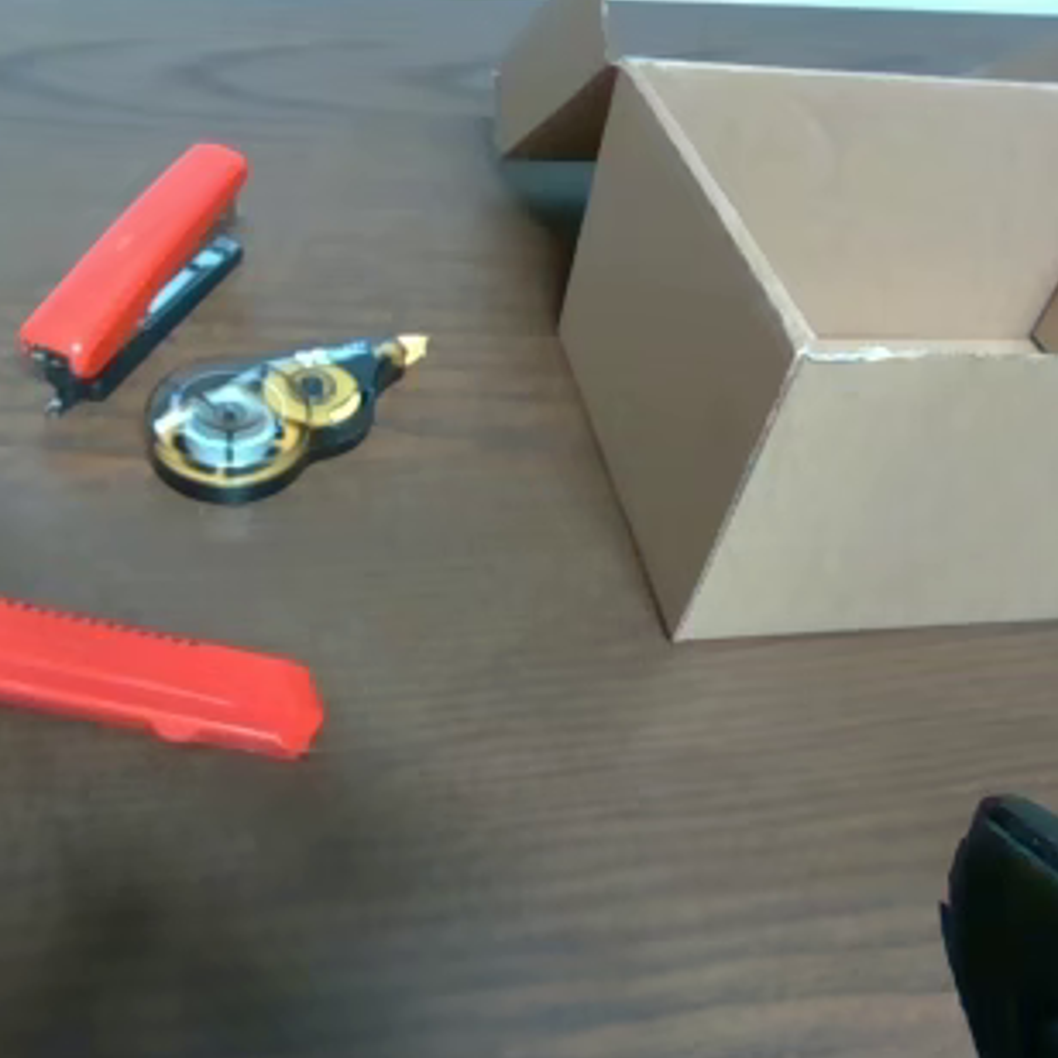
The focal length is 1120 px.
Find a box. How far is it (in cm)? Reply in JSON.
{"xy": [1011, 372], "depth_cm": 23.8}
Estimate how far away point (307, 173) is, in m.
0.445
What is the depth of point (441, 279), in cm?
40.2
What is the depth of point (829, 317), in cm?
39.9
